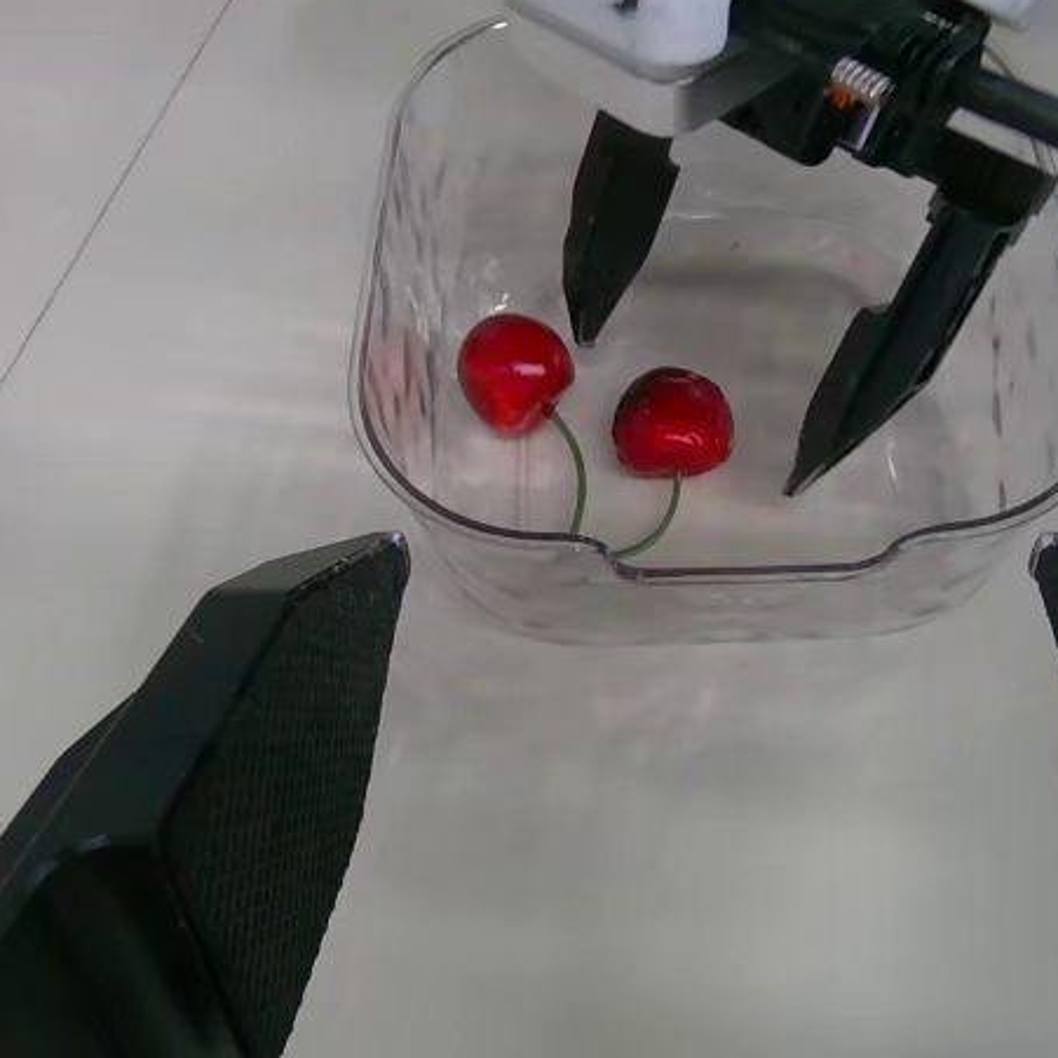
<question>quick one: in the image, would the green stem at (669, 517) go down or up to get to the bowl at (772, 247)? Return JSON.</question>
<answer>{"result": "up"}</answer>
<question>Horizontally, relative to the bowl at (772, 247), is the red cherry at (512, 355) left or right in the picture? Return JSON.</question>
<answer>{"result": "left"}</answer>
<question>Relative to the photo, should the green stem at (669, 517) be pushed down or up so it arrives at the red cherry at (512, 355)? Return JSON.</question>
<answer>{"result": "up"}</answer>
